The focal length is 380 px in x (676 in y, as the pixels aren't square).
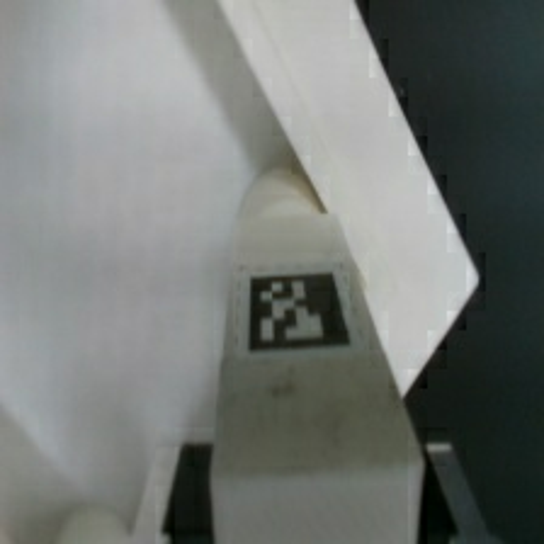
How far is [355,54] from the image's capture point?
0.111 m

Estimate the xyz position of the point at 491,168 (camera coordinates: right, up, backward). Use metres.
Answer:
(0.084, 0.022, -0.150)

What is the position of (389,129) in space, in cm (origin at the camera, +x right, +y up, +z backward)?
(3.4, 2.3, -11.6)

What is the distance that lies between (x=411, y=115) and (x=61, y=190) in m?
0.129

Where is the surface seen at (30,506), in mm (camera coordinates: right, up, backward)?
(-105, -58, -165)

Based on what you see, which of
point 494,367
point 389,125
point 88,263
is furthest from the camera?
point 494,367

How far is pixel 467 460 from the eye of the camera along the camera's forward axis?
0.179m

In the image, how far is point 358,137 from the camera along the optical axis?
4.56 inches

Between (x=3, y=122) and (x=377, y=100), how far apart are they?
4.94 inches

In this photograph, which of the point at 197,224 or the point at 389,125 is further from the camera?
the point at 197,224

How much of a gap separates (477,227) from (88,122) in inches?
5.86

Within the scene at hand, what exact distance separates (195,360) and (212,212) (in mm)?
36

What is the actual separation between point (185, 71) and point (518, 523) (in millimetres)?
194

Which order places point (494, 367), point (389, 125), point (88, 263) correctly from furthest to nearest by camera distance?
point (494, 367) > point (88, 263) > point (389, 125)

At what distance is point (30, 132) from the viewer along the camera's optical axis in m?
0.134

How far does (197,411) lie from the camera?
162mm

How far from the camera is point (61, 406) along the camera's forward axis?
15.7 centimetres

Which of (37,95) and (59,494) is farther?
(59,494)

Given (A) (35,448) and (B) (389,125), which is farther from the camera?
(A) (35,448)

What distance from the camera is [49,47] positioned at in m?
0.128

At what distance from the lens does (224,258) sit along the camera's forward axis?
14.9cm

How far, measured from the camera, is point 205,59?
0.436 ft

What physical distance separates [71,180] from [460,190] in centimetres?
14.6
